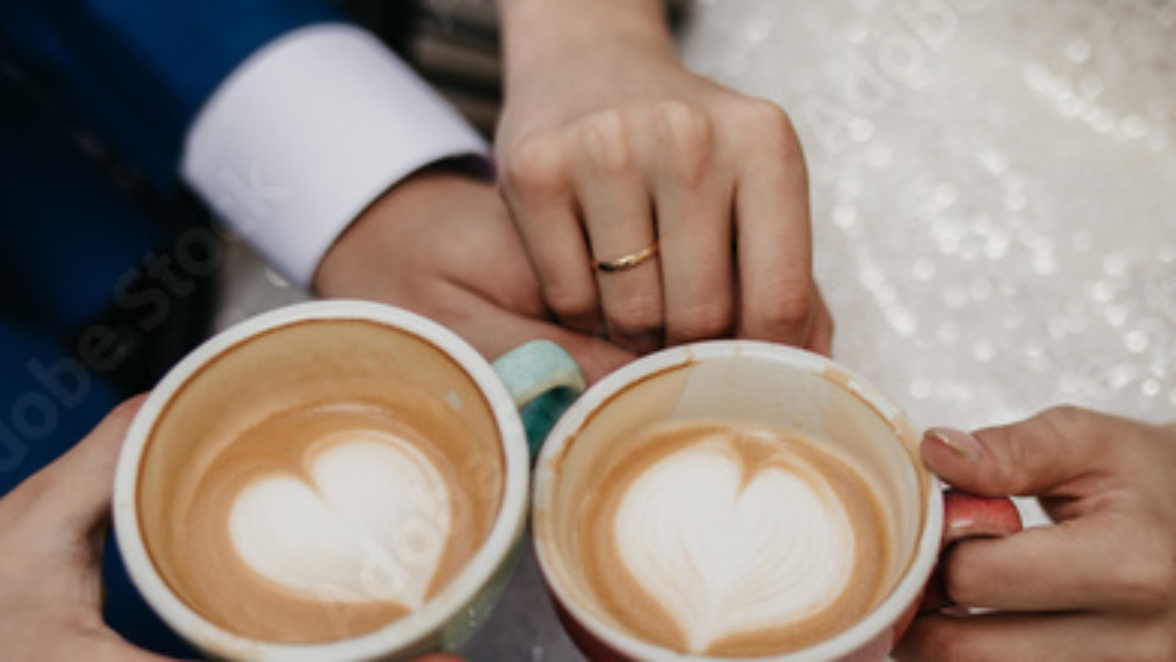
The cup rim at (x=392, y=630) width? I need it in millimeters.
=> 89
